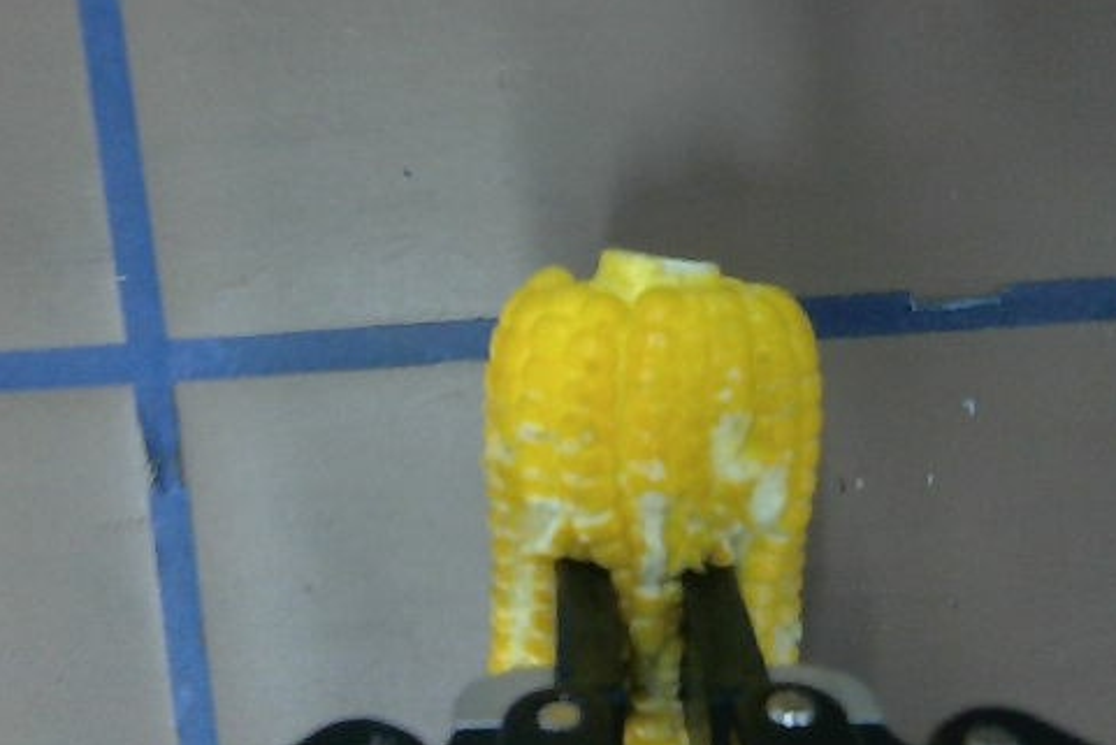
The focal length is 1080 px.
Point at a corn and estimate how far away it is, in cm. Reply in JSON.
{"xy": [653, 388], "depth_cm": 14.8}
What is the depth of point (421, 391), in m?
0.249
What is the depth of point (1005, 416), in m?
0.241
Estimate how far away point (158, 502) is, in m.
0.255
